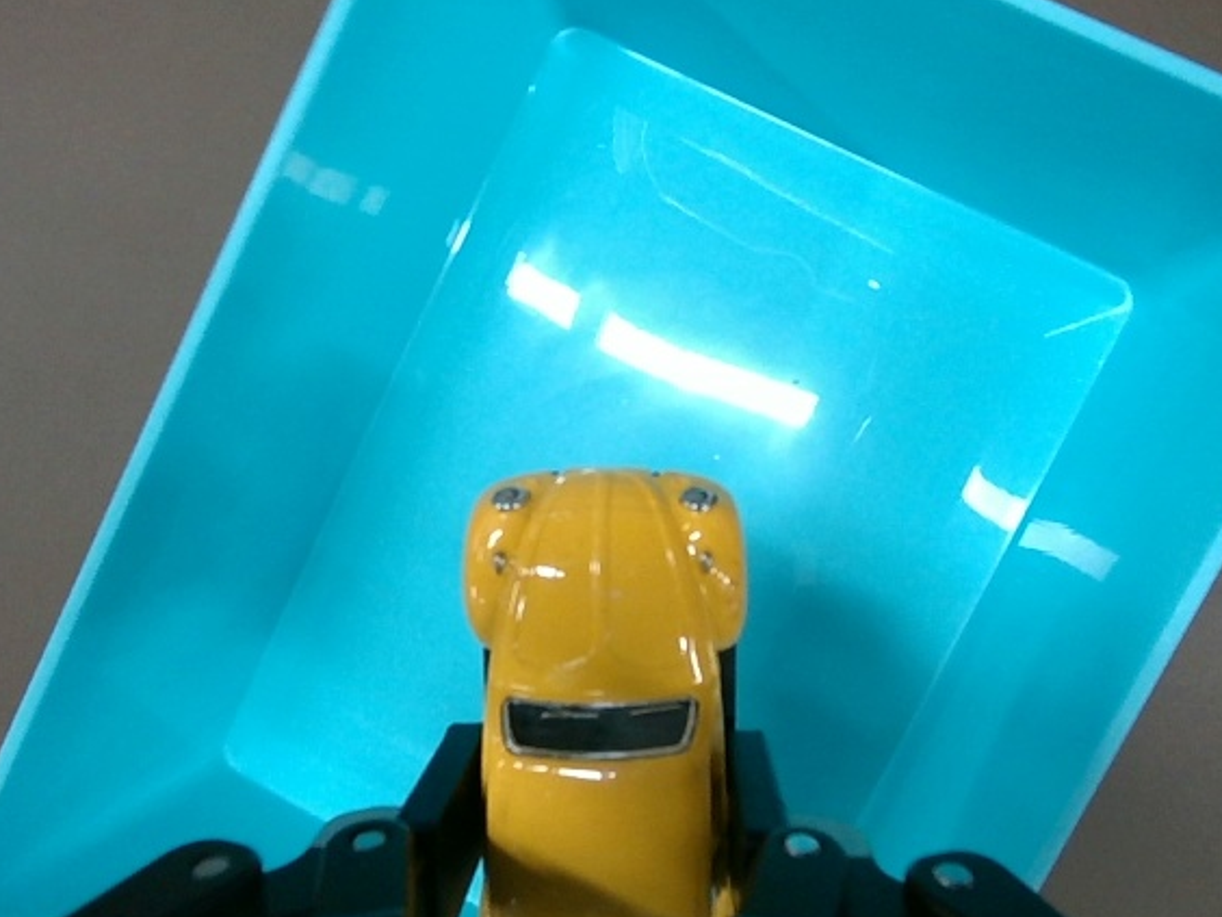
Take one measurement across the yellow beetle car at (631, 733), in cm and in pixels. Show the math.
Physical span ≈ 3.8 cm
Edges: (484, 733), (724, 733)
Span in the image = 724 − 484 = 240 px
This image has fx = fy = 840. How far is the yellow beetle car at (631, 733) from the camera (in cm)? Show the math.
Depth = focal length × physical span / span in the image = 840 × 3.8 / 240 = 13.3 cm
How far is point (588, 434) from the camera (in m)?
0.301
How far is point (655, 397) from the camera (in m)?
0.299
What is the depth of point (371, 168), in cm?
24.5
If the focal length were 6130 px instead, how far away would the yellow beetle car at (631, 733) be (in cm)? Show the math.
Depth = focal length × physical span / span in the image = 6130 × 3.8 / 240 = 97.1 cm
